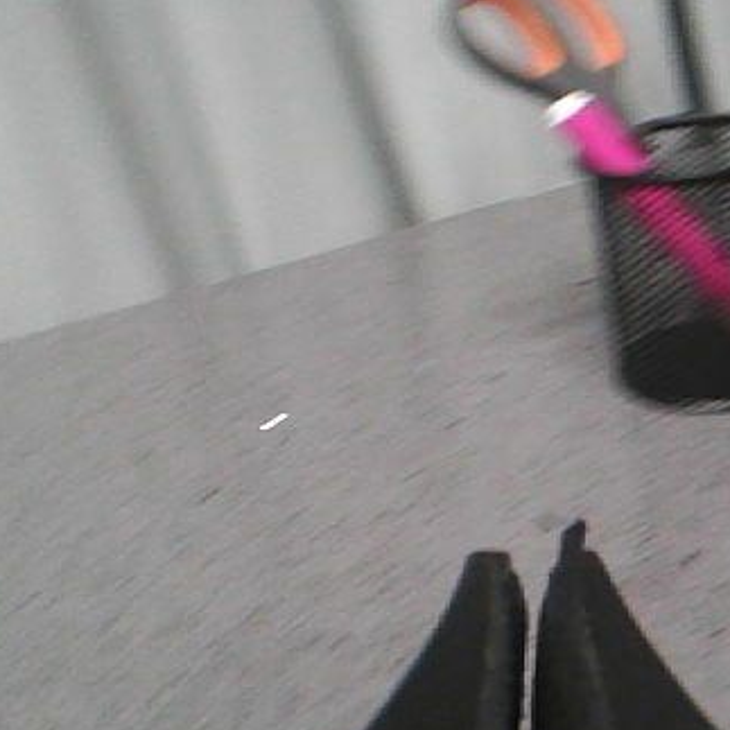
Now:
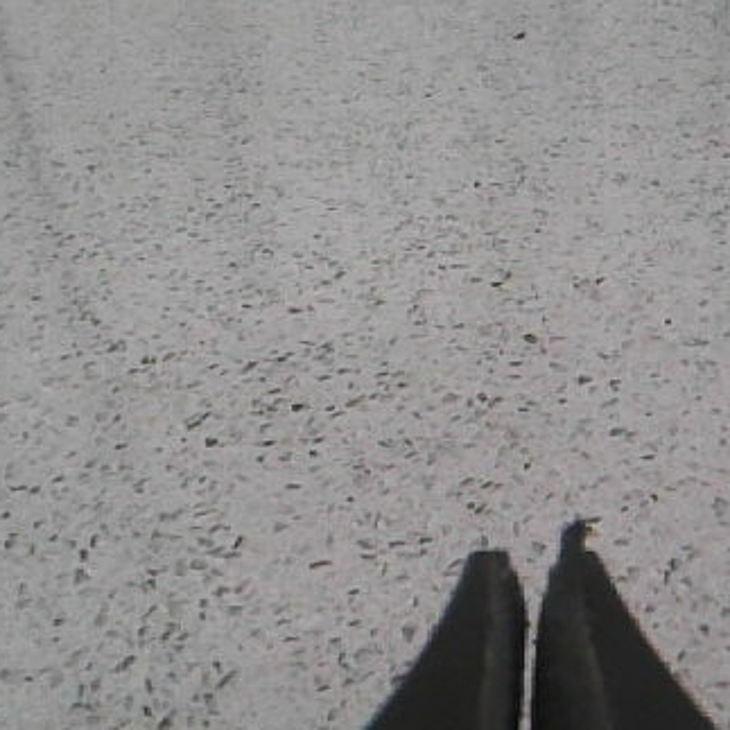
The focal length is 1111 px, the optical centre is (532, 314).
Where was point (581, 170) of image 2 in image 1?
[275, 646]
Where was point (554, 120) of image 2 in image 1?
[246, 593]
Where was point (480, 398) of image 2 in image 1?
out of view
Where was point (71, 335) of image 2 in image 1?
out of view
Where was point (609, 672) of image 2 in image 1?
on the gripper
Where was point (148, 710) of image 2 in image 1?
out of view
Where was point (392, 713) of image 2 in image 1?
on the gripper
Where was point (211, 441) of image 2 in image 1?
out of view
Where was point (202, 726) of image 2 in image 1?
out of view
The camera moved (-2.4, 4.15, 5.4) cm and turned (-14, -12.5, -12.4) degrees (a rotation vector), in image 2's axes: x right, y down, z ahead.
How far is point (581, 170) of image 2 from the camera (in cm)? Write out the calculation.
Same point in image 1: (275, 646)
Lens distortion: small
Without the rotation = (275, 646) rotated by (14, 12.5, 12.4) degrees = (494, 328)
Shift in y = 328 − 170 = 158 px
Pixels from centre = 328 − 314 = 14 px
Depth = (focal length × move down − pixels from centre × move ahead) / shift = (1111 × 4.15 − 14 × 5.4) / 158 = (4610.65 − 75.6) / 158 = 4535.05 / 158 = 28.7 cm
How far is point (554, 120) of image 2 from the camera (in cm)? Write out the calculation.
Same point in image 1: (246, 593)
Lens distortion: small
Without the rotation = (246, 593) rotated by (14, 12.5, 12.4) degrees = (476, 274)
Shift in y = 274 − 120 = 154 px
Pixels from centre = 274 − 314 = -40 px
Depth = (focal length × move down − pixels from centre × move ahead) / shift = (1111 × 4.15 − (-40) × 5.4) / 154 = (4610.65 − (-216)) / 154 = 4826.65 / 154 = 31.3 cm
